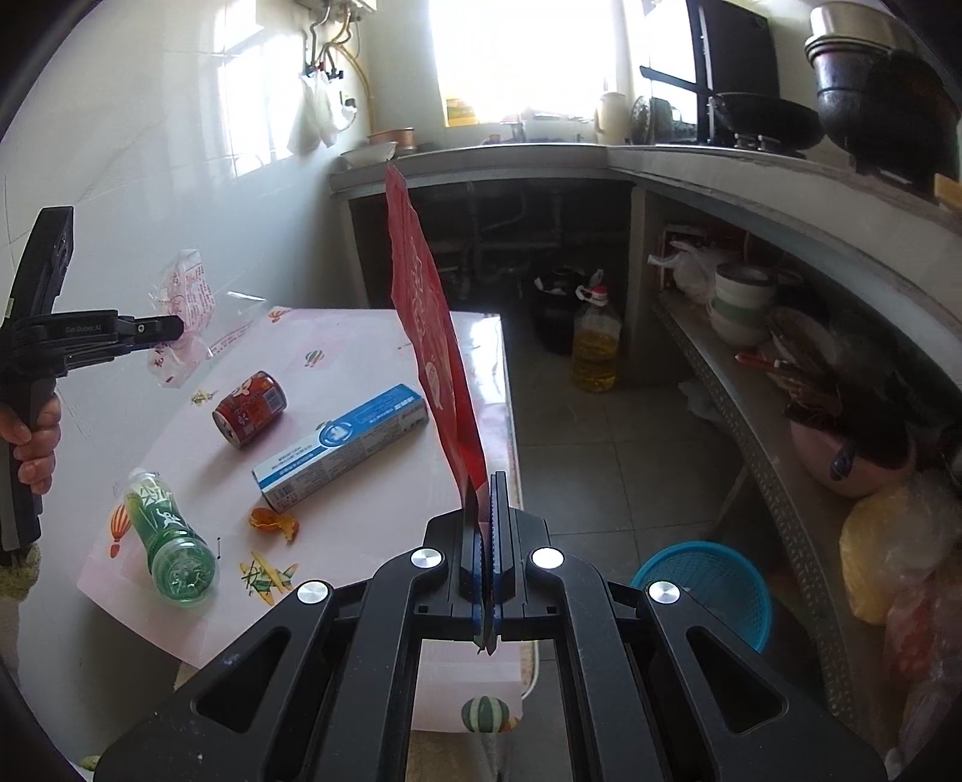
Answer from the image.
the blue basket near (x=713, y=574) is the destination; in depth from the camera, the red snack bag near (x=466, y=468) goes farther
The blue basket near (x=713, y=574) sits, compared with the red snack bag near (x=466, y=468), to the right in the photo.
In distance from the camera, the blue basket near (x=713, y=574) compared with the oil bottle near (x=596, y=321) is closer.
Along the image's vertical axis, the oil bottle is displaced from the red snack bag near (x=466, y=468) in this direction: up.
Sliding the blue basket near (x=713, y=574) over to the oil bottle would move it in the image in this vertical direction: up.
